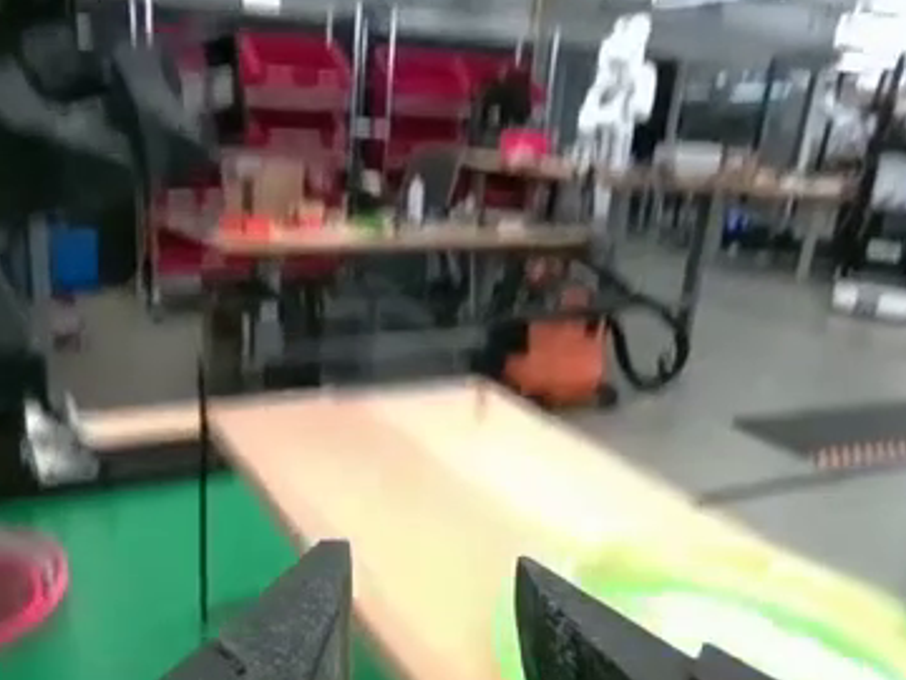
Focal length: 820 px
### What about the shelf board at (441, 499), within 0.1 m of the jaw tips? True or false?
false

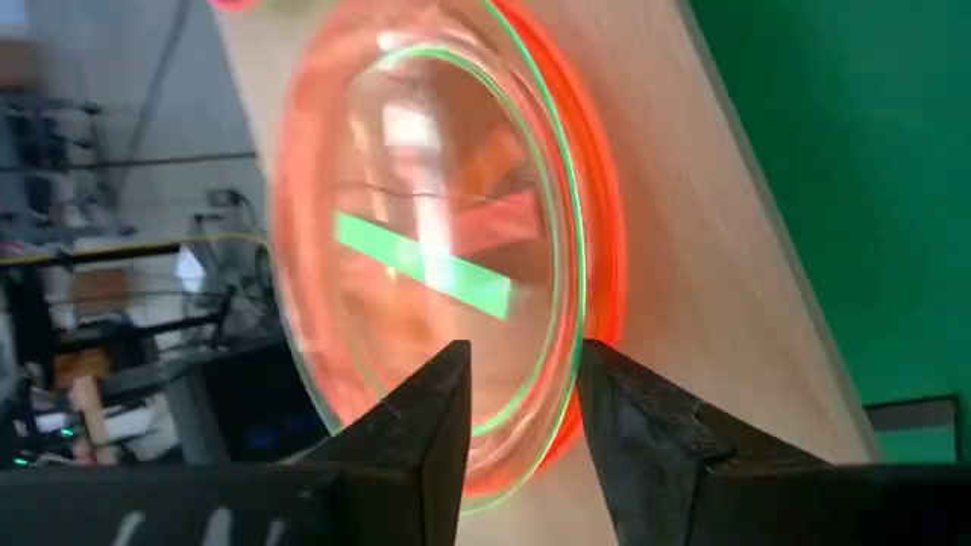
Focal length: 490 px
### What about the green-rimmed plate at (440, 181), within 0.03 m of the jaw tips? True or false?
false

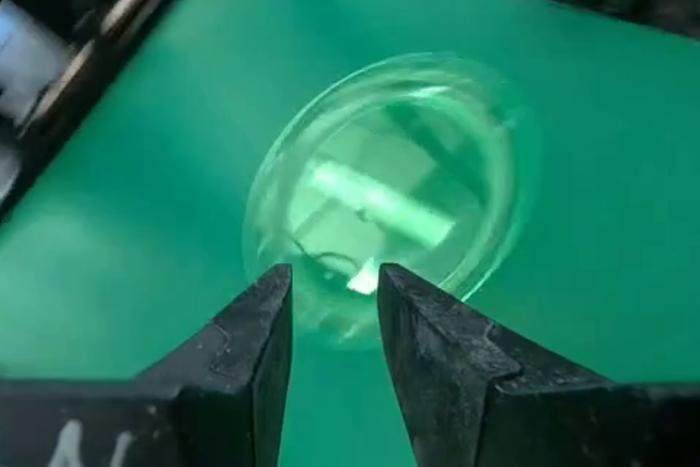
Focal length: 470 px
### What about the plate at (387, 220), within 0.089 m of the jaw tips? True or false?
false

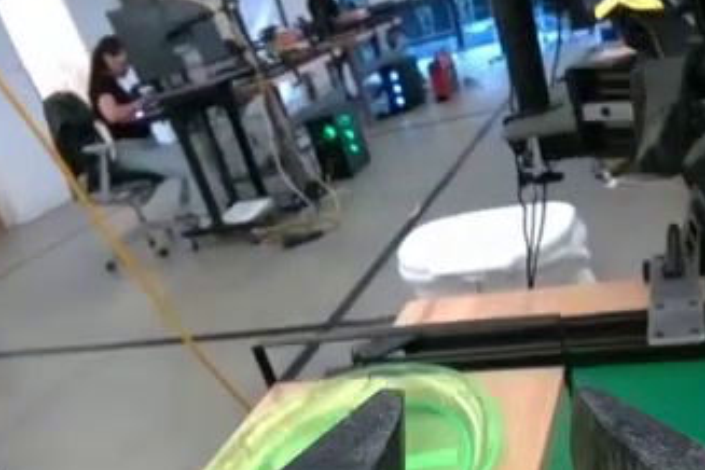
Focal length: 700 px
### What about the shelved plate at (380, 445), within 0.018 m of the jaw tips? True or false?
false

